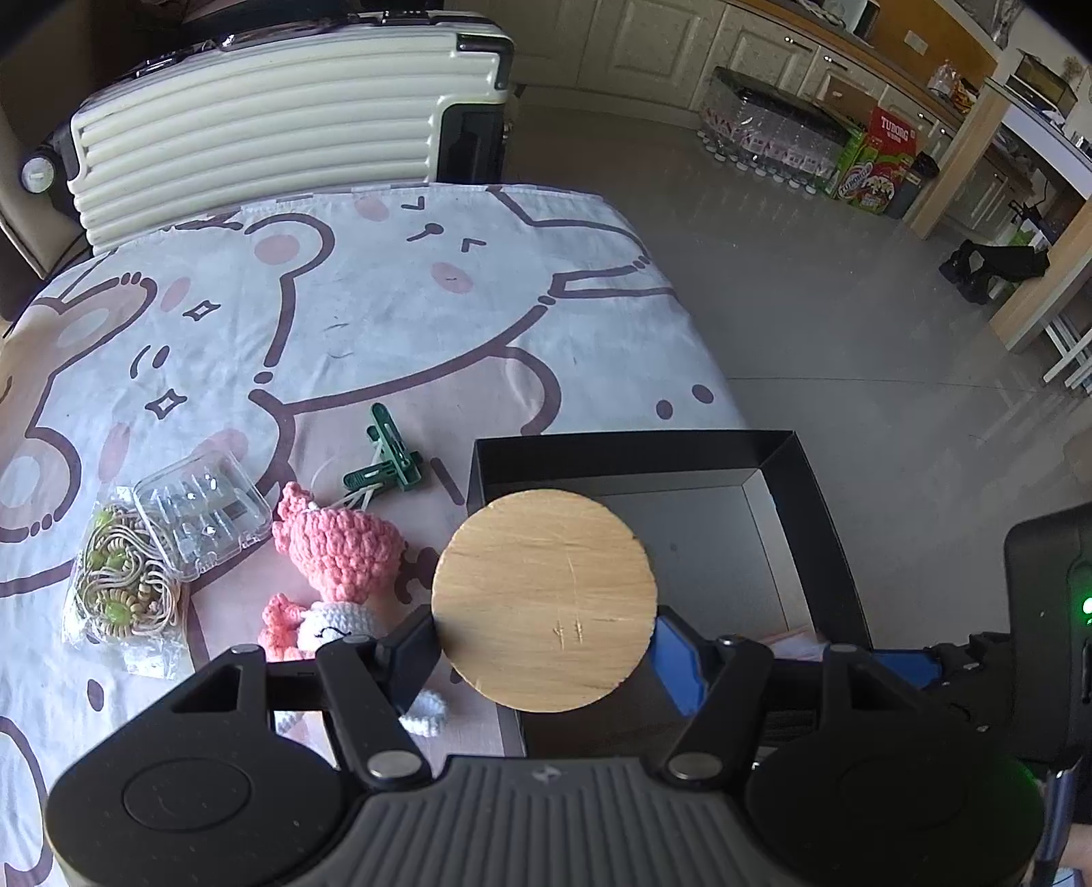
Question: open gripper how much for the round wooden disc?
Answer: Approx. 5.7 cm

